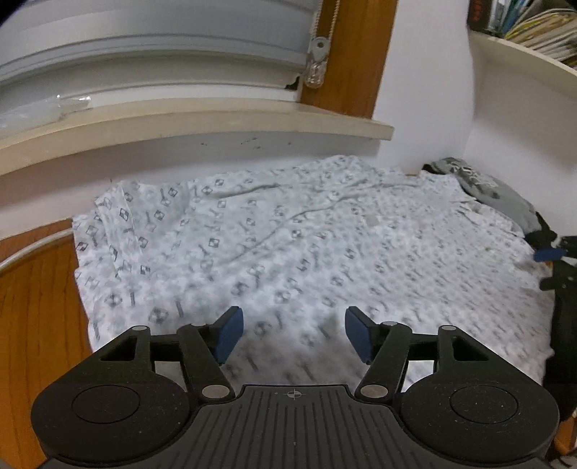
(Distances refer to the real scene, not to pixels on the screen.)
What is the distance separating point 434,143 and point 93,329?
779mm

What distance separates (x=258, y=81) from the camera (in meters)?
0.38

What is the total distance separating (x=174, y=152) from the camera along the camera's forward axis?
291mm

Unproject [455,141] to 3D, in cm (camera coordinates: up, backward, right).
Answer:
(31.7, -68.1, 50.1)

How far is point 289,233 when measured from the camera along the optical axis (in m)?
0.27

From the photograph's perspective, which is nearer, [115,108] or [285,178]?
[115,108]

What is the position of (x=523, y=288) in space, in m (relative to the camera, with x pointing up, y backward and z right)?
(-0.061, -0.265, 0.314)

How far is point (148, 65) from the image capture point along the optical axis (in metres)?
0.27

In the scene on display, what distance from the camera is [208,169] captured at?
332mm

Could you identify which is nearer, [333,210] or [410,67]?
[333,210]

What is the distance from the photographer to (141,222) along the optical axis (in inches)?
8.38

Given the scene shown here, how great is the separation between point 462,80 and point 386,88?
368 millimetres

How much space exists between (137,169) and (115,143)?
0.07m

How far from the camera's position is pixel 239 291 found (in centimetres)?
19.4

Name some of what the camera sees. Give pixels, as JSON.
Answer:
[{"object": "window ledge", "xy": [202, 121]}]

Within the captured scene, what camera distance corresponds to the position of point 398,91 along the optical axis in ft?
1.46

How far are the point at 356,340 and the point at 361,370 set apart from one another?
0.06 metres

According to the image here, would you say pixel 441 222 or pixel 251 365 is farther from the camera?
pixel 441 222
